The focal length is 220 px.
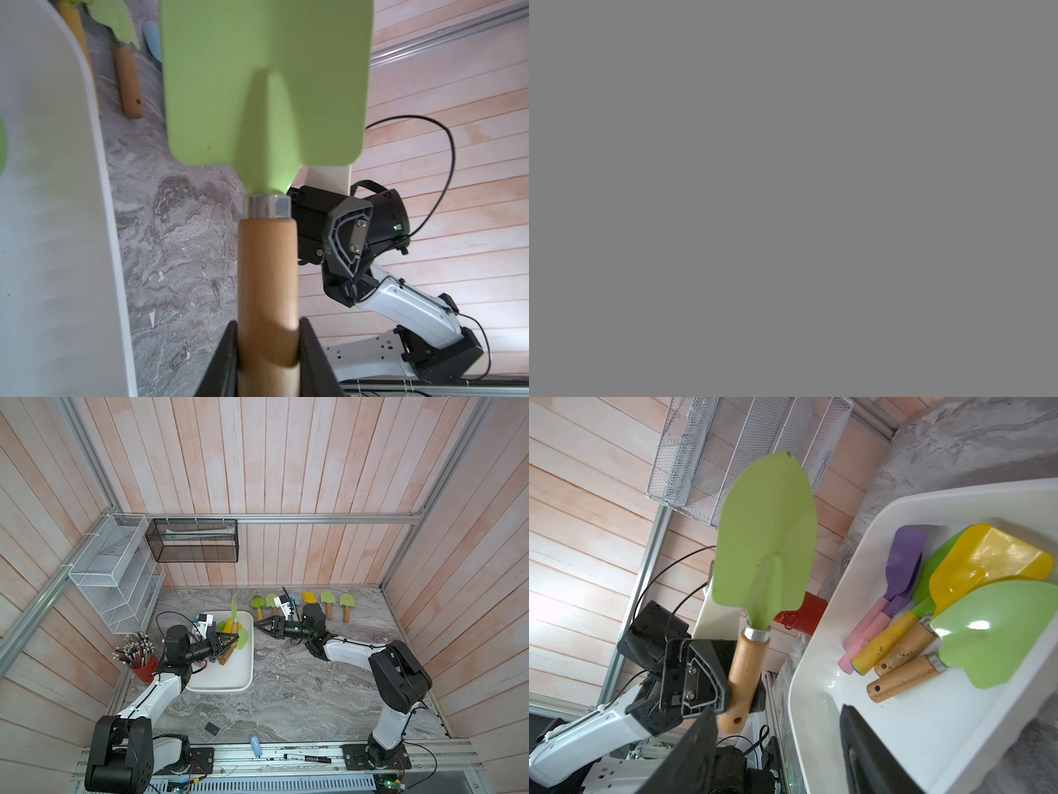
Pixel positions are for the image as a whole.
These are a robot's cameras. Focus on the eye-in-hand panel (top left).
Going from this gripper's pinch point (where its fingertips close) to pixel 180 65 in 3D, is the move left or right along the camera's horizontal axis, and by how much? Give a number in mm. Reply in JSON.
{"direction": "left", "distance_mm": 29}

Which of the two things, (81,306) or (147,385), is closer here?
(81,306)

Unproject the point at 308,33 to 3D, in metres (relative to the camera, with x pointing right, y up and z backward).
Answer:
(0.014, 0.050, -0.072)

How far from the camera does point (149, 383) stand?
0.860 feet

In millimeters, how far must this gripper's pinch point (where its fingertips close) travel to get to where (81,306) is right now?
169

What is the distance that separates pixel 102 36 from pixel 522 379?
120.2 centimetres

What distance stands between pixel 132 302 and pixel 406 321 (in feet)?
1.256

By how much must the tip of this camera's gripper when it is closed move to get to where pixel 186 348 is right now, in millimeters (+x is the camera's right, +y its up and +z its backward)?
(-118, -156, -234)

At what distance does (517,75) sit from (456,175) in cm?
29.9

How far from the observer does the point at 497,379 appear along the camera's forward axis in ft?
2.046

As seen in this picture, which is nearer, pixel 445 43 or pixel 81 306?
pixel 81 306

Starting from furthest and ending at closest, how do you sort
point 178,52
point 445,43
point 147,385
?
point 445,43 → point 147,385 → point 178,52

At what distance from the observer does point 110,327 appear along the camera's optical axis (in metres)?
0.173

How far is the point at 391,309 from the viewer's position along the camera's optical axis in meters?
0.319

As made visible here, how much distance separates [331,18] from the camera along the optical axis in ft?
0.233

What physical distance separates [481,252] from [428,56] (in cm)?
58.8

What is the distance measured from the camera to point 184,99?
0.239 feet

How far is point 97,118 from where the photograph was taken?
0.183 meters

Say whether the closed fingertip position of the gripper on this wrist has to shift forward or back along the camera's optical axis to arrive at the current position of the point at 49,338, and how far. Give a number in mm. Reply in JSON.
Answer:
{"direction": "forward", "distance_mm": 81}

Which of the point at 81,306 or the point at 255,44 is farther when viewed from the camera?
the point at 81,306

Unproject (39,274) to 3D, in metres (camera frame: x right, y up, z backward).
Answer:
(-0.178, -0.056, -0.180)

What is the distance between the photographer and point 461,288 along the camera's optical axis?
2.177ft

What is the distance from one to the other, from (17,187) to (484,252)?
3.249ft

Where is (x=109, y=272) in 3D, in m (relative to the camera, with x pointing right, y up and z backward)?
(-0.119, -0.054, -0.175)

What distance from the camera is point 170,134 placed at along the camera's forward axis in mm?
74

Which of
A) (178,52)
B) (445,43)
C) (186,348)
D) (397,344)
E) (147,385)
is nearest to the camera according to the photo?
(178,52)

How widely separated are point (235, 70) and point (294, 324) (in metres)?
0.080
